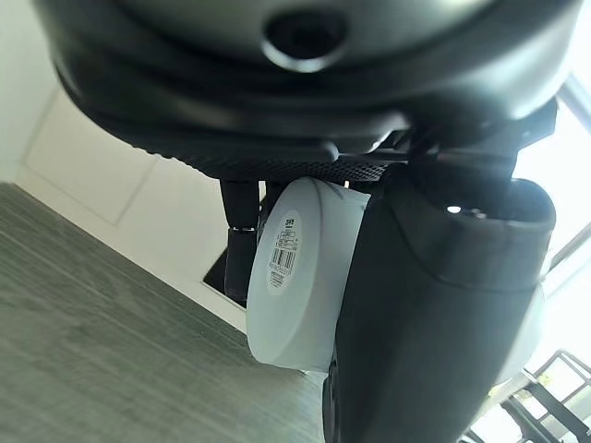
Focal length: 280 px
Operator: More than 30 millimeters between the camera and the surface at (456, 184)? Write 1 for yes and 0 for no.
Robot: 1
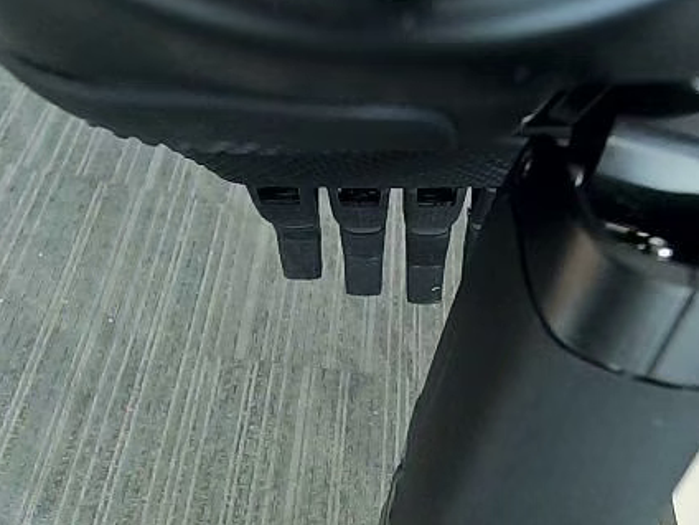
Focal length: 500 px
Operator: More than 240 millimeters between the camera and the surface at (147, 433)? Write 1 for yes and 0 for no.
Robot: 1
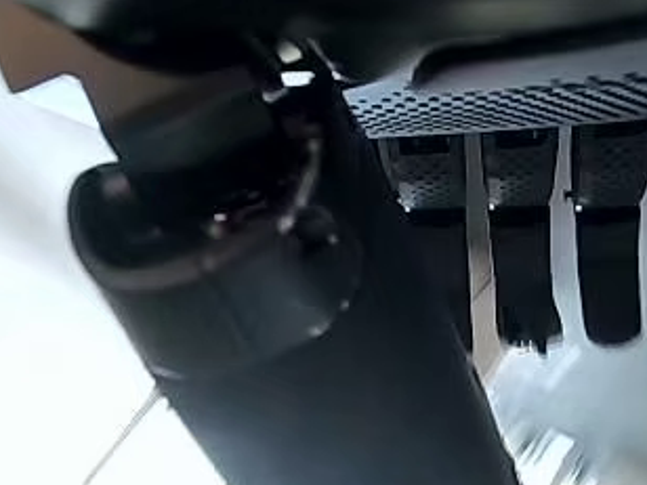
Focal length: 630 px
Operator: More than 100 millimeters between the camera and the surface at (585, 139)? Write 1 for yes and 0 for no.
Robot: 1
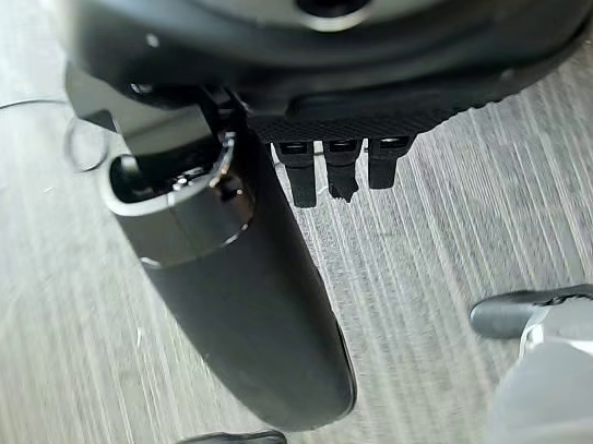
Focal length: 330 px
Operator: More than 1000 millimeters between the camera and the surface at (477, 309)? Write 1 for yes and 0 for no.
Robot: 0
